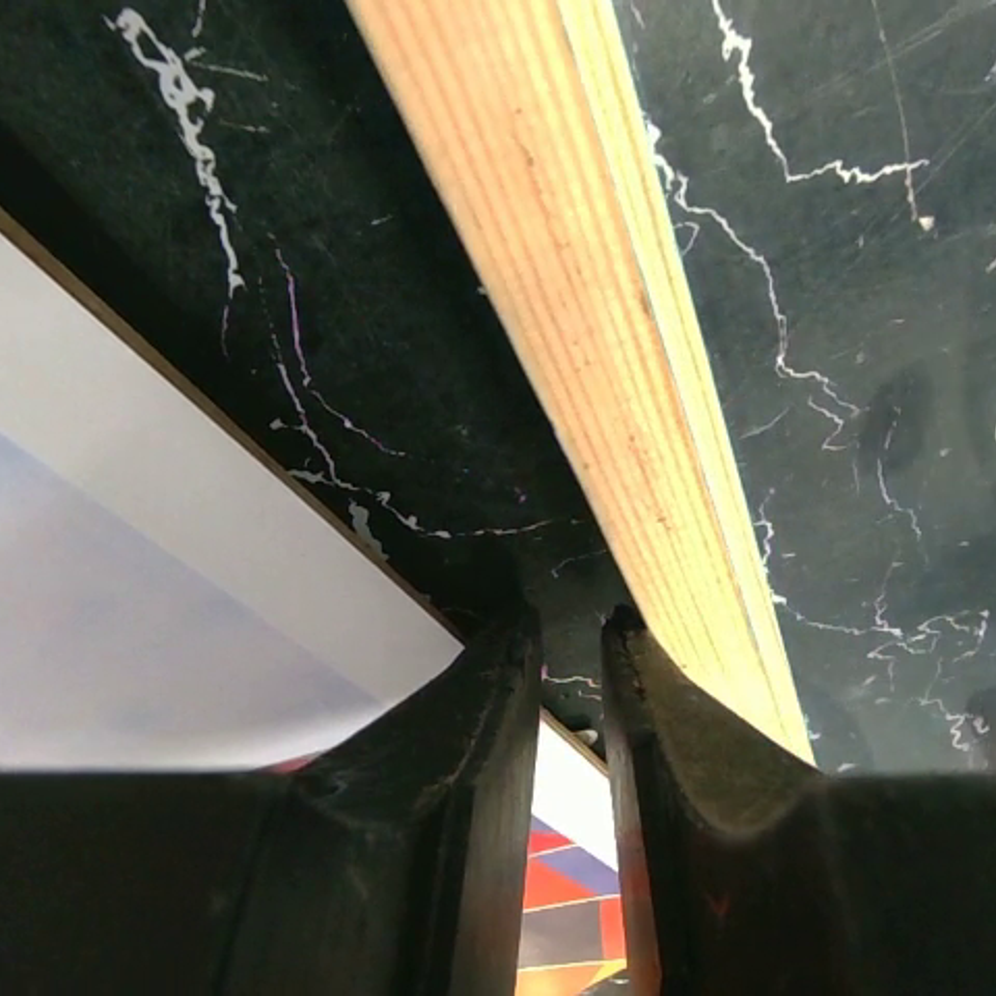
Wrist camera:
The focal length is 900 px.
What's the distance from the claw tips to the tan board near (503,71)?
The fingertips are 8.8 centimetres from the tan board near (503,71).
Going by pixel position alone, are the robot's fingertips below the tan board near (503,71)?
Yes.
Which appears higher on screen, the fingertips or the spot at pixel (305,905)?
The fingertips are higher in the image.
